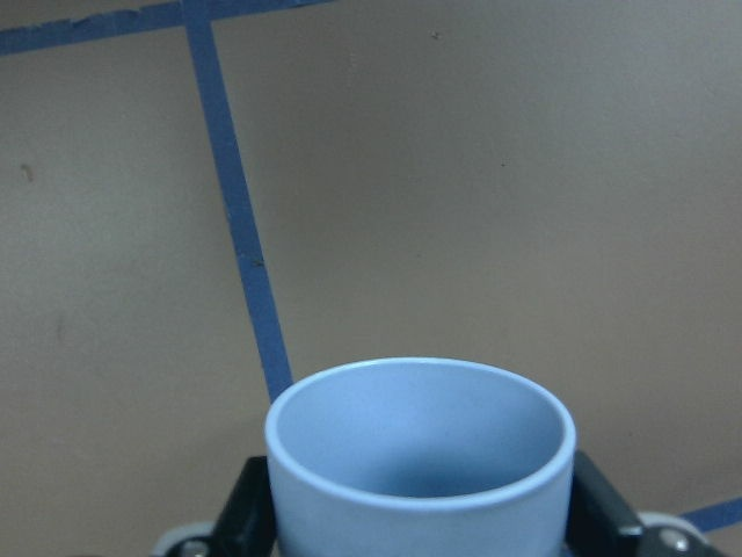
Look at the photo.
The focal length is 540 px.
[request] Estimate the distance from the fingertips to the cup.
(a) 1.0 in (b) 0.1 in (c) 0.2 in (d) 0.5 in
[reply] (a) 1.0 in
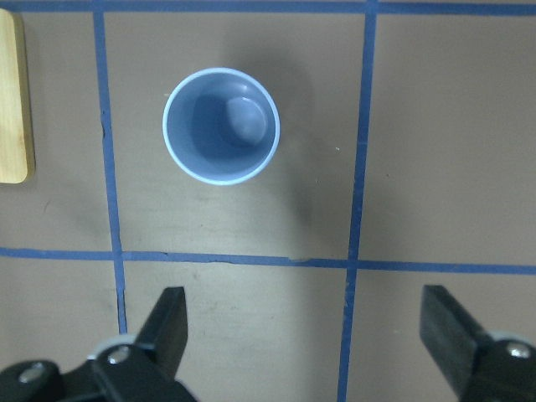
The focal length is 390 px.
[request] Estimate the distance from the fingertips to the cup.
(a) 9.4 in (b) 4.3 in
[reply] (a) 9.4 in
